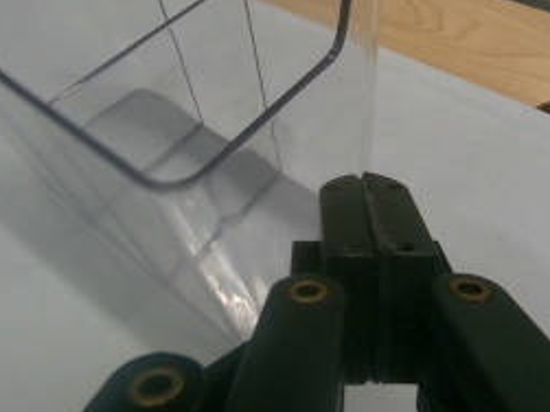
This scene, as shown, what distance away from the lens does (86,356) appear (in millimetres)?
153

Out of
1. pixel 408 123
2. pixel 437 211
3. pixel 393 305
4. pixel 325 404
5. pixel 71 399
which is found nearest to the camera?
pixel 325 404

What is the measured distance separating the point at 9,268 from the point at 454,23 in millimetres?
244

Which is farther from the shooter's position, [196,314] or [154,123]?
[154,123]

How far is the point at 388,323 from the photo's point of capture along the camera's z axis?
0.257 feet

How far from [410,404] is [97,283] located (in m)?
0.108

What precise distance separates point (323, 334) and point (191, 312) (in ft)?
0.329

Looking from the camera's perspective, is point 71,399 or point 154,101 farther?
point 154,101

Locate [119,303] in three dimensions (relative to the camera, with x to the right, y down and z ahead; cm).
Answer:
(-5.0, 3.2, 16.2)

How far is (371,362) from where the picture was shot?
0.080 metres

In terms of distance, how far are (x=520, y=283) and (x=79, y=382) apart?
140 millimetres

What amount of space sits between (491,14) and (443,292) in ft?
0.800

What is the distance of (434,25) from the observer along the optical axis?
0.256 meters

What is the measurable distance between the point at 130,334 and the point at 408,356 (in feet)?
0.339

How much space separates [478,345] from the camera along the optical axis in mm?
59

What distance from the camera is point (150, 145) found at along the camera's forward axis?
0.198 metres

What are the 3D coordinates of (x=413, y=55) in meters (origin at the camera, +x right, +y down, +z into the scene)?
(0.074, -0.080, 0.245)

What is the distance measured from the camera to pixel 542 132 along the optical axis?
181 mm

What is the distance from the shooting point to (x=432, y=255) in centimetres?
7.7

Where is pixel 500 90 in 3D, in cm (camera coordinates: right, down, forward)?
(11.1, -5.7, 22.3)

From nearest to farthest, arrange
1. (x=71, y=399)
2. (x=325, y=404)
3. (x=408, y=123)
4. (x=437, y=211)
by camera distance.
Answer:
(x=325, y=404), (x=71, y=399), (x=437, y=211), (x=408, y=123)

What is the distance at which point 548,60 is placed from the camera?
0.230m
